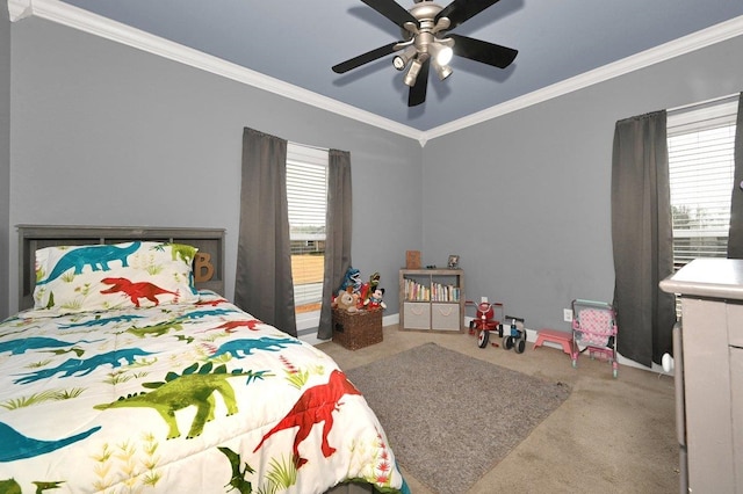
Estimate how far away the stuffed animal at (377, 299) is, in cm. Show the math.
Edges: (376, 288), (376, 309)
Physical span ≈ 23.7 cm
Apparent span = 309 − 288 = 21 px
Focal length ≈ 300 px
Distance from the camera = focal length × physical span / apparent span = 300 × 23.7 / 21 = 338.6 cm
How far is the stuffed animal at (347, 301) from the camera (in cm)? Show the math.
Edges: (333, 299), (359, 299)
Physical span ≈ 27.6 cm
Apparent span = 359 − 333 = 26 px
Distance from the camera = focal length × physical span / apparent span = 300 × 27.6 / 26 = 318.5 cm
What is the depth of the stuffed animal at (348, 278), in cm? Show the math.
Edges: (354, 267), (354, 292)
Physical span ≈ 28.0 cm
Apparent span = 292 − 267 = 25 px
Distance from the camera = focal length × physical span / apparent span = 300 × 28.0 / 25 = 336.0 cm
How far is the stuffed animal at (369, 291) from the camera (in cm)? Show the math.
Edges: (379, 272), (359, 304)
Physical span ≈ 41.7 cm
Apparent span = √((379 − 359)² + (304 − 272)²) = 38 px
Distance from the camera = focal length × physical span / apparent span = 300 × 41.7 / 38 = 329.2 cm
